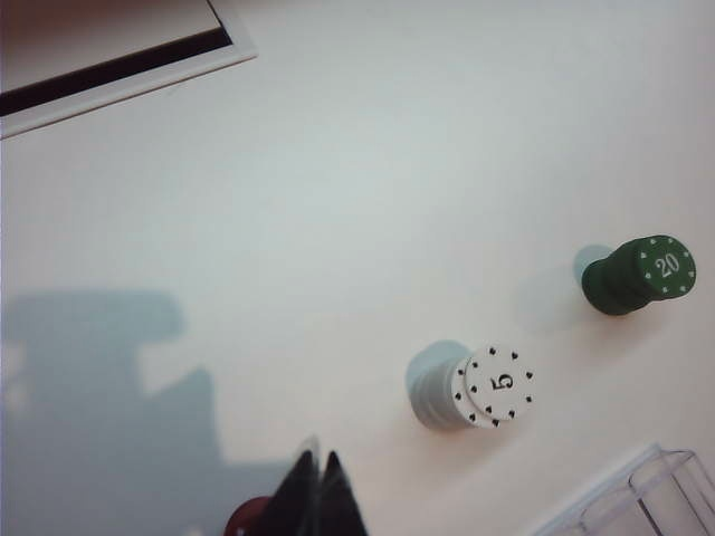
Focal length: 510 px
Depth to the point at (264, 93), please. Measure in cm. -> 33.6 centimeters
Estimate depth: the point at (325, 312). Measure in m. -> 0.306 meters
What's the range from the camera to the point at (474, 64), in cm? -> 37.8 centimeters
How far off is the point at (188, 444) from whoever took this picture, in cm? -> 27.2 centimeters
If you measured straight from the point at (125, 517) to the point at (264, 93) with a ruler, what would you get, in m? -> 0.260 meters
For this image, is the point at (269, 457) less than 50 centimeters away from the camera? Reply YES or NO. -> YES
